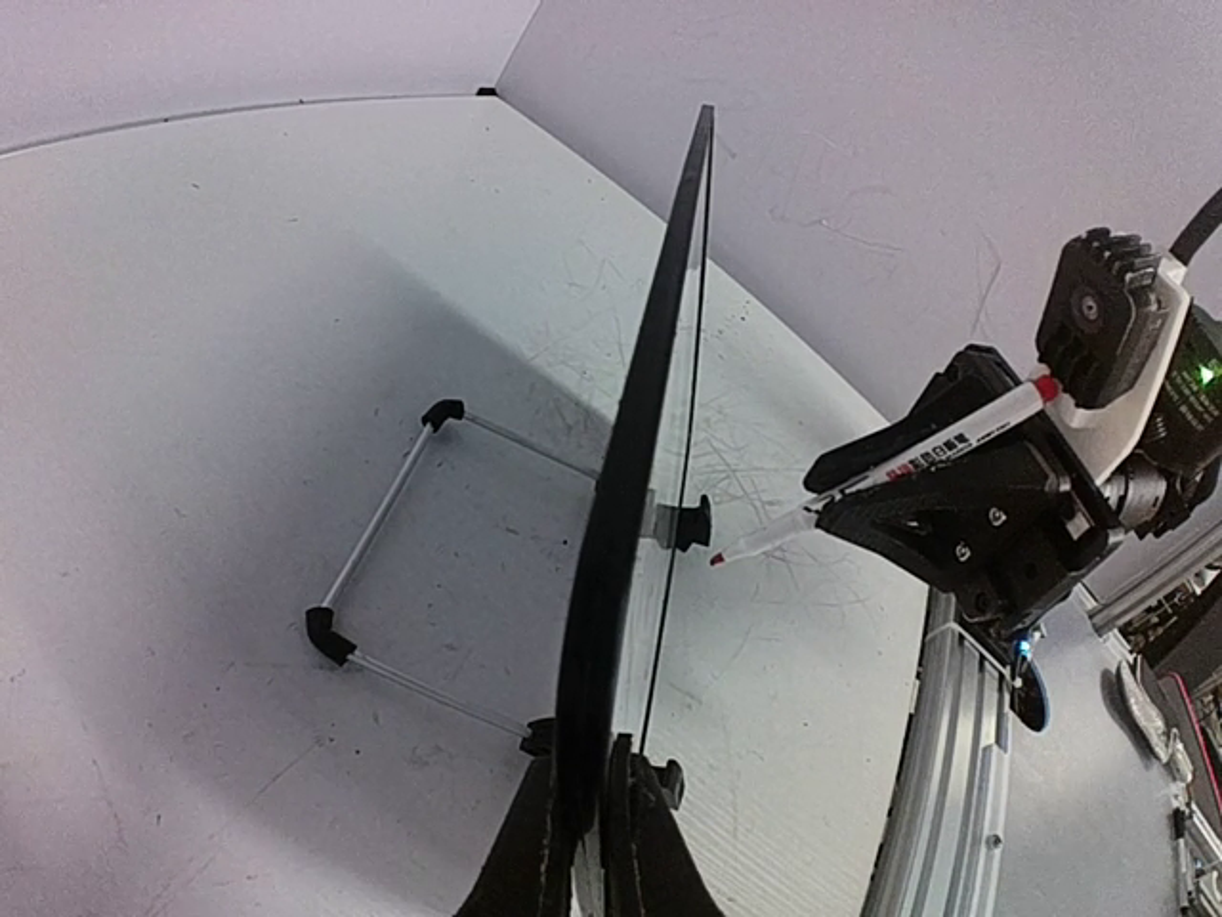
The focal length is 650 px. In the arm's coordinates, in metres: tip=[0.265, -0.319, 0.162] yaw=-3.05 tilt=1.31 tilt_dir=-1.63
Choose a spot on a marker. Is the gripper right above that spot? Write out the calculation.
Marker: at (1020, 402)
Going straight down, the gripper lands at: (383, 879)
Error right in the picture: about 0.121 m
Error up in the picture: about 0.105 m
Picture right, in the arm's axes = (cos(yaw), sin(yaw)) = (cos(-3.05), sin(-3.05)) = (-0.996, -0.091)
Picture up, in the arm's axes = (-sin(yaw), cos(yaw)) = (0.091, -0.996)
Move = error right * picture right + error up * picture up = 0.121 * (-0.996, -0.091) + 0.105 * (0.091, -0.996) = (-0.111, -0.116) m
Target = tip + move = (0.265, -0.319) + (-0.111, -0.116) = (0.154, -0.435) m
Distance to move = sqrt((-0.111)^2 + (-0.116)^2) = 0.161 m
Lined up (within 0.02 m)? 0.161 >= 0.02, so no
